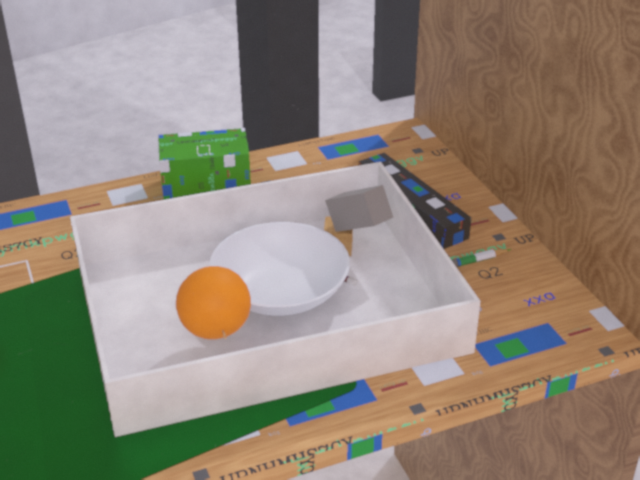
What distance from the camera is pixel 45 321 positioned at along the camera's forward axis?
114.9 cm

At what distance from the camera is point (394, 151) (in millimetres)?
1460

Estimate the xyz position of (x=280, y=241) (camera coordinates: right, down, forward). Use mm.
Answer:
(-49, 2, 1229)

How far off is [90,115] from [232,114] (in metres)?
0.455

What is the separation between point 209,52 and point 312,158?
86.60 inches

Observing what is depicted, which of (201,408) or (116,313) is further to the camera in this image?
(116,313)

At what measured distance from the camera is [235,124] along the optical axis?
3.115 metres

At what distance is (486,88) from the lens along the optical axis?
4.325ft

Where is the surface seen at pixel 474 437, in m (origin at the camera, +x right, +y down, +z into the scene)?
(0.252, 0.323, 1.614)

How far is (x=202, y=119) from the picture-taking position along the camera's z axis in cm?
314.2

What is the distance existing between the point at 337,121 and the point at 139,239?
6.396 ft

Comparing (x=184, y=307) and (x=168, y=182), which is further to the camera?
(x=168, y=182)

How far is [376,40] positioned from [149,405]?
231.8 centimetres

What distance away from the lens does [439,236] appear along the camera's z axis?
125.7 cm

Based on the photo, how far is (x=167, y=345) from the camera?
1111 mm

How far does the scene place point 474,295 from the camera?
1.067 metres

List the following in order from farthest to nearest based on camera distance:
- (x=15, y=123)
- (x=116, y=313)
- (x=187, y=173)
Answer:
(x=15, y=123)
(x=187, y=173)
(x=116, y=313)

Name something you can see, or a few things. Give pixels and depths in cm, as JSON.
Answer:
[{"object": "box", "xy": [203, 162], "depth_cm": 131.3}, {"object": "pencil", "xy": [478, 257], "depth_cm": 123.5}]
